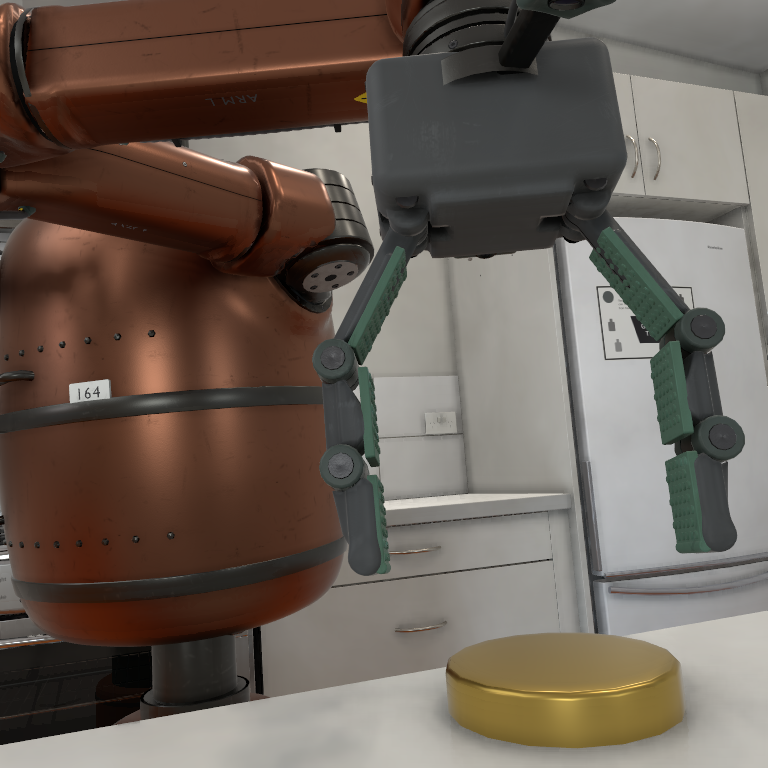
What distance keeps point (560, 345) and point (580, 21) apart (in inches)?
65.99

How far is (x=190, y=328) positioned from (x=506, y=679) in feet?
1.78

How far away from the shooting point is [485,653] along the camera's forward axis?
0.772ft

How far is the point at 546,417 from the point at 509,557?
0.40 metres

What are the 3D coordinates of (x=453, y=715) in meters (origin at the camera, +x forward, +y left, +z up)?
(0.217, -0.022, -0.104)

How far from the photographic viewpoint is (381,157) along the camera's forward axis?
256 millimetres

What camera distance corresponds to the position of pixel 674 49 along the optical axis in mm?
2962

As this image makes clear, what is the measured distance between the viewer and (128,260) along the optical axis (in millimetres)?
681

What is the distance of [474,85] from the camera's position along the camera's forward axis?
0.26 m

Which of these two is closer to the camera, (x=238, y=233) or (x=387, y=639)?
(x=238, y=233)

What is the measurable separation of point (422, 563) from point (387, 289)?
57.92 inches

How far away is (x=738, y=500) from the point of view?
1907mm

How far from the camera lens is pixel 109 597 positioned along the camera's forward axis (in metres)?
0.66

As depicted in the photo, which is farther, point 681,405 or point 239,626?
point 239,626

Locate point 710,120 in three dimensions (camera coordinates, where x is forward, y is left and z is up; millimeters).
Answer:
(2148, -1014, 819)

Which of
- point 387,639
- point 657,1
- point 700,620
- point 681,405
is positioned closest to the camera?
point 681,405

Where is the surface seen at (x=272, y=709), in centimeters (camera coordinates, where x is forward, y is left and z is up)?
(23.8, 3.8, -11.2)

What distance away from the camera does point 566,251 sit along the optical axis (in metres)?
1.88

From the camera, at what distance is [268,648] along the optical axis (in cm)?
151.3

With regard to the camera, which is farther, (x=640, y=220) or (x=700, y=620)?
(x=640, y=220)

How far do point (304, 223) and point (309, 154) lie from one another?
6.034ft

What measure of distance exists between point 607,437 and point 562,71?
1.66m

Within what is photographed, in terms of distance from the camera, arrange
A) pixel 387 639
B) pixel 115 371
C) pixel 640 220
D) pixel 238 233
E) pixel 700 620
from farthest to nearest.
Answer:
pixel 640 220 > pixel 700 620 > pixel 387 639 > pixel 115 371 > pixel 238 233
